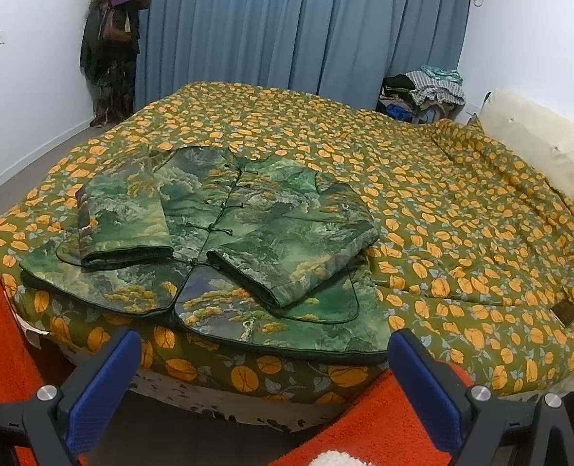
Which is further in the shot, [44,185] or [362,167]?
[362,167]

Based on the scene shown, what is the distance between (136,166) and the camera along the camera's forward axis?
0.568 m

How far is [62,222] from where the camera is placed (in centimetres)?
46.7

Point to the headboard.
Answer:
(568, 142)

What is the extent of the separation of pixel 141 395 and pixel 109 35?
91.93 inches

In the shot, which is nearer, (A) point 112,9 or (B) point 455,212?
(B) point 455,212

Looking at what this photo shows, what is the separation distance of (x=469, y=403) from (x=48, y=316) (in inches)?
17.89

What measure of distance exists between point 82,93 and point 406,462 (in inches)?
113.13

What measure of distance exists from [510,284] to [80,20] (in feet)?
9.602

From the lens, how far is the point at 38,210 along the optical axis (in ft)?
1.594

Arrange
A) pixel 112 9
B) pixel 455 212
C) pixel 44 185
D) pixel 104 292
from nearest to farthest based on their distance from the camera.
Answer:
pixel 104 292
pixel 44 185
pixel 455 212
pixel 112 9

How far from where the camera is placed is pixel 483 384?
0.350 m

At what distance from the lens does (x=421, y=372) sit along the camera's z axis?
8.8cm

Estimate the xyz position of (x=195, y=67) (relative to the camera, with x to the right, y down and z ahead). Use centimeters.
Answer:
(-77.3, -146.9, 224.5)

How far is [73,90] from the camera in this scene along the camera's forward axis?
5.806 feet

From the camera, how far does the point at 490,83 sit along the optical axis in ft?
5.413

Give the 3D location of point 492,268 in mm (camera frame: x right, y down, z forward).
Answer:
(518, 85, 613)

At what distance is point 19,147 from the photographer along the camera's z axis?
137.7 centimetres
